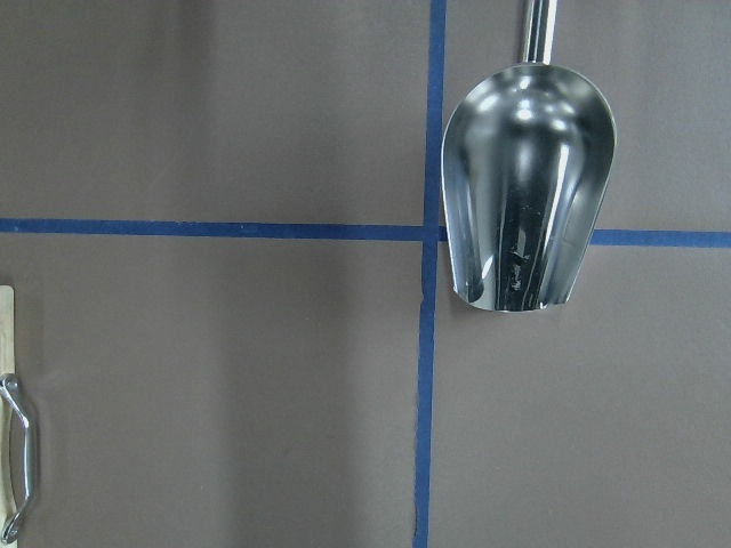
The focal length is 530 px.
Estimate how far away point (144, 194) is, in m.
0.362
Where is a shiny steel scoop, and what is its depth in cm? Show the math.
Pixel: (525, 206)
Endpoints: (441, 155), (613, 155)
Size in the image = 613 - 441 = 172 px
True size ≈ 9.6 cm
Distance from the camera = focal length · true size / size in the image = 530 · 9.6 / 172 = 29.6 cm
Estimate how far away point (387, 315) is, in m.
0.352
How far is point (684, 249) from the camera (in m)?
0.335
